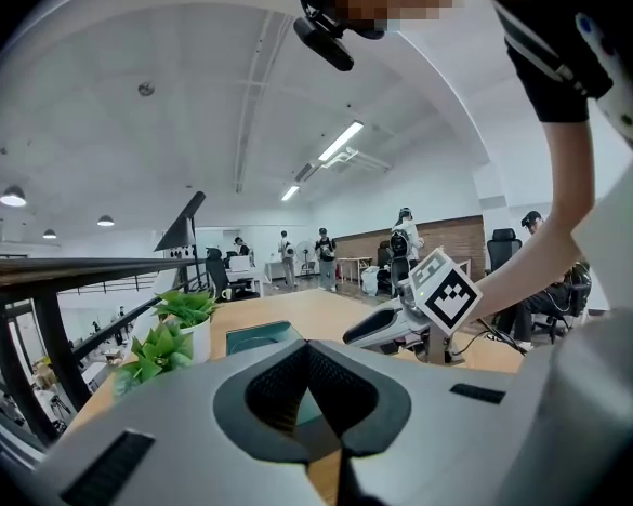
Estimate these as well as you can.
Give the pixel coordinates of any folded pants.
Not in the image
Find a plant. Give the pixel, then the depth in m.
(172, 335), 0.2 m
How much distance separates the camera from the spot at pixel (304, 260)? Give it in m. Round it.
5.8 m
Any box in view?
Yes
